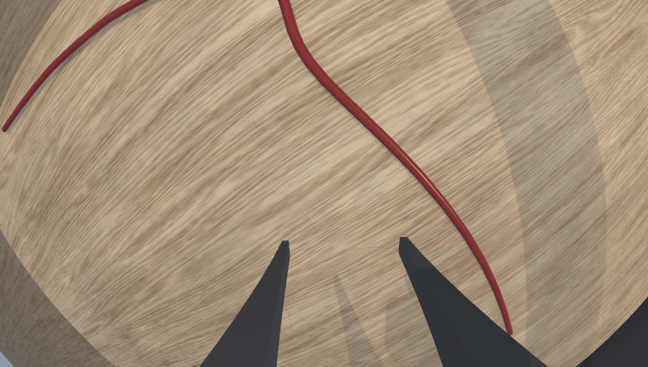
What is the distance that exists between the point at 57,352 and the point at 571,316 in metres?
2.800

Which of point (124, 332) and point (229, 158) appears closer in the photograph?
point (229, 158)

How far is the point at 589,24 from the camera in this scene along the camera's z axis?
14.1cm

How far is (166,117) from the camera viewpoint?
16.2 centimetres

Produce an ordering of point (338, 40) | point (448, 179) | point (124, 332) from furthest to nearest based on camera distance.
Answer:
point (124, 332)
point (448, 179)
point (338, 40)

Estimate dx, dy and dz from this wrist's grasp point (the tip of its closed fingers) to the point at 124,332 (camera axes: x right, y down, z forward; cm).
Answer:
(-21.2, 12.7, 10.6)

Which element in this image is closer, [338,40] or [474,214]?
[338,40]

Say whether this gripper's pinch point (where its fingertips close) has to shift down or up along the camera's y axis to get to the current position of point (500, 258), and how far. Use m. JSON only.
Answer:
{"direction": "down", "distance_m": 0.035}

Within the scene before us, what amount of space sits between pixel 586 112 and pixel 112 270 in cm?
41.7

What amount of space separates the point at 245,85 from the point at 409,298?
19.1 centimetres

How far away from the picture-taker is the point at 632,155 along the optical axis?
177mm

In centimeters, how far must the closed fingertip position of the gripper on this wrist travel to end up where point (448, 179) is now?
10.0

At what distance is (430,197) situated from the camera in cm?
18.3

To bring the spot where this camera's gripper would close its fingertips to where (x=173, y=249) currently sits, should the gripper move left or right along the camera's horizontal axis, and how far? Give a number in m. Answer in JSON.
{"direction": "left", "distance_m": 0.119}

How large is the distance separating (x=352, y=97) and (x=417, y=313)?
175 mm

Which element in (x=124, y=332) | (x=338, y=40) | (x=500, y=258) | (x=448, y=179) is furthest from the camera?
(x=124, y=332)

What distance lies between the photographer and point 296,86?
0.159 m

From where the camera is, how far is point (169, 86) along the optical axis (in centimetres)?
15.6

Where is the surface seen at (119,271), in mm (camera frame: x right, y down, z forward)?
(-173, 75, 198)

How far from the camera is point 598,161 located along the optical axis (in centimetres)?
17.8

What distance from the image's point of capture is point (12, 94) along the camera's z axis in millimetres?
144

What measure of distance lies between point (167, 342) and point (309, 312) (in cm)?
15.0

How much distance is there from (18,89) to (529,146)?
0.419 m

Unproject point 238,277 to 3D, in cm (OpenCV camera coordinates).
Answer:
(-6.2, 6.8, 19.8)

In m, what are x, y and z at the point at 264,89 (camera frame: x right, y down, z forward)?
(-0.034, -0.054, 0.159)

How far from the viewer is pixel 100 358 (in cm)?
125.1
